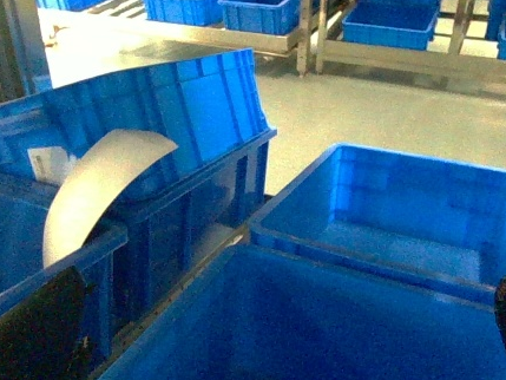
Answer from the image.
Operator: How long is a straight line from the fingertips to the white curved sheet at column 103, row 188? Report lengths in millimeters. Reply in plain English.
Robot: The fingertips are 425 millimetres from the white curved sheet at column 103, row 188.
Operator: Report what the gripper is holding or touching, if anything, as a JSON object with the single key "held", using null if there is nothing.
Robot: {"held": null}
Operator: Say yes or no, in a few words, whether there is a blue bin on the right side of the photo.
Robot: Yes, there is
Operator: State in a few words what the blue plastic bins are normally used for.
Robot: Storing and carrying items
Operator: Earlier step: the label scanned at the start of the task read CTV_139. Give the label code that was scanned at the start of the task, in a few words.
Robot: CTV_139
